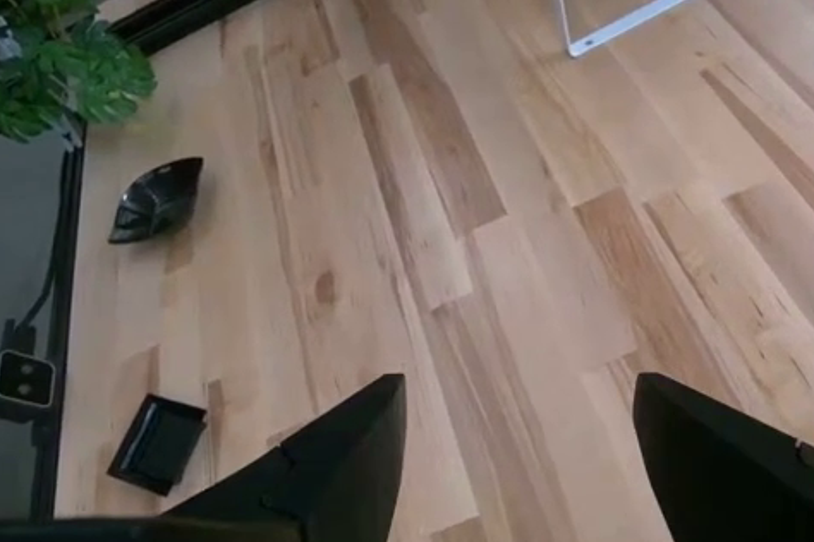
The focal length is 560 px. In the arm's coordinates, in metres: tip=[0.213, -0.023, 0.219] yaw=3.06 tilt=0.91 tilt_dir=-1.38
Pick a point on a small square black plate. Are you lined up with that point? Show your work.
Small square black plate: pixel (169, 421)
Going straight down, the gripper lands at: (634, 528)
Error right in the image ≈ -0.318 m
Error up in the image ≈ 0.078 m
Image right, in the arm's axes = (cos(yaw), sin(yaw)) = (cos(3.06), sin(3.06)) = (-0.997, 0.082)
Image up, in the arm's axes = (-sin(yaw), cos(yaw)) = (-0.082, -0.997)
Move = error right * image right + error up * image up = -0.318 * (-0.997, 0.082) + 0.078 * (-0.082, -0.997) = (0.311, -0.104) m
New position = tip + move = (0.213, -0.023) + (0.311, -0.104) = (0.524, -0.127) m
Length of the move = sqrt(0.311^2 + (-0.104)^2) = 0.328 m
Lined up (within 0.02 m)? 0.328 >= 0.02, so no
